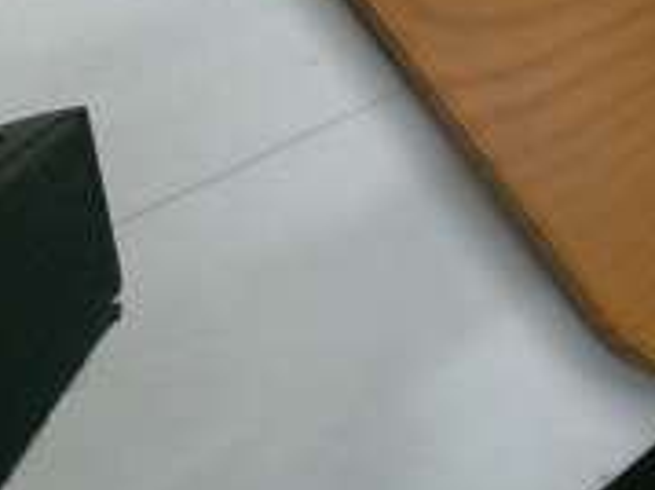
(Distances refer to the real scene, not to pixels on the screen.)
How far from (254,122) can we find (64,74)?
45 mm

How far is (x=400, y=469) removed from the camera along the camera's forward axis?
0.552ft

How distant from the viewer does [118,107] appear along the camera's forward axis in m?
0.19

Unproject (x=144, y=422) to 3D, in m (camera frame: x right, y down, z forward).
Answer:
(-0.035, 0.035, 0.167)

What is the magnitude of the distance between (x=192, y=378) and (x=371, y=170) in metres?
0.07

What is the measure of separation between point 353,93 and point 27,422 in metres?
0.14

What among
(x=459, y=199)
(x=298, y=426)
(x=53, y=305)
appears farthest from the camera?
(x=459, y=199)

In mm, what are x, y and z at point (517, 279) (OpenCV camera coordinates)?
(46, 8, 189)

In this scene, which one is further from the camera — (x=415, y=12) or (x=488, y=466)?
(x=415, y=12)

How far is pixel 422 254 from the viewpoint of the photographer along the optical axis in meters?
0.19

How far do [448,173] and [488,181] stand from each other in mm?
11

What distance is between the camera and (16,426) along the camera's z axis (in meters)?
0.08

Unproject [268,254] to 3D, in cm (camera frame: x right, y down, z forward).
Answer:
(-1.2, 0.2, 18.4)

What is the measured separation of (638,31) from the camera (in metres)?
0.22

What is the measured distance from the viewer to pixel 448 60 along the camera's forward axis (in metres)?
0.21

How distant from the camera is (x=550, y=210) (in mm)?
192

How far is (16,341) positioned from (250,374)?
9.9cm

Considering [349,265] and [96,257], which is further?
[349,265]

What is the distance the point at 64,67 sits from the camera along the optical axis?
0.20 meters

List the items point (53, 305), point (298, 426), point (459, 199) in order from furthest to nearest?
point (459, 199)
point (298, 426)
point (53, 305)

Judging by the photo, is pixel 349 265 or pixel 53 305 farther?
pixel 349 265

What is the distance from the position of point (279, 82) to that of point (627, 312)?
10.3 centimetres

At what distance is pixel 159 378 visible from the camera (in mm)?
171
